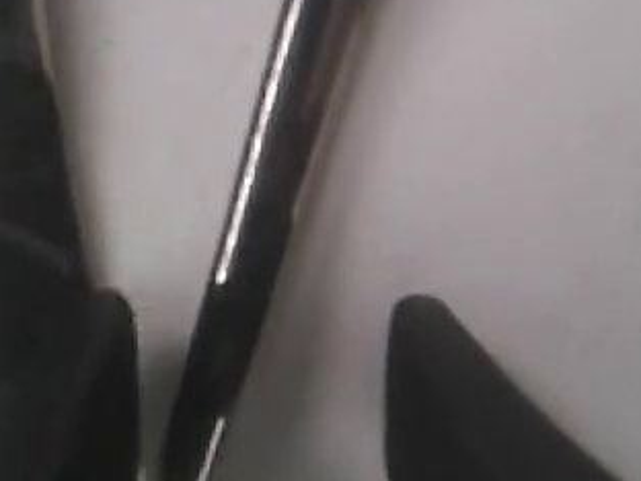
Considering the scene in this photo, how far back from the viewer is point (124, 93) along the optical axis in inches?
4.55

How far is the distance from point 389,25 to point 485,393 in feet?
0.14

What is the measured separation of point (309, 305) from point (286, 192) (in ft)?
0.05

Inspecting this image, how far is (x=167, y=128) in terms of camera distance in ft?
0.38

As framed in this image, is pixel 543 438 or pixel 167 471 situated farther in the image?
pixel 167 471

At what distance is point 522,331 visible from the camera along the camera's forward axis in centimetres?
12.5

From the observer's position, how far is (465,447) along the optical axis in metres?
0.09

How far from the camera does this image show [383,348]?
0.12m

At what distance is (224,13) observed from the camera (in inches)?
4.50

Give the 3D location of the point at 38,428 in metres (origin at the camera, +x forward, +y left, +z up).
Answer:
(0.091, 0.025, -0.017)

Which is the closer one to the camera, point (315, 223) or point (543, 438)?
point (543, 438)

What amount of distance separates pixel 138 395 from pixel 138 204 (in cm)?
2.4

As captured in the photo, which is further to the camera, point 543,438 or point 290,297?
point 290,297

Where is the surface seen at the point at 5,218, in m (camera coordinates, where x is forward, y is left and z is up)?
(0.115, 0.036, 0.002)

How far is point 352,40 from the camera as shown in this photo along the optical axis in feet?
0.38

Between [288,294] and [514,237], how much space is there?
0.091ft

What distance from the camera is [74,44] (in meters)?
0.11

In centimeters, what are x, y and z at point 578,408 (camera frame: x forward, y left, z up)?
(12.8, -3.1, -2.0)

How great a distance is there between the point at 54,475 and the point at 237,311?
0.04 meters

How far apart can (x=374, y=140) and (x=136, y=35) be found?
3.0cm

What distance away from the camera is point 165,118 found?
116 millimetres
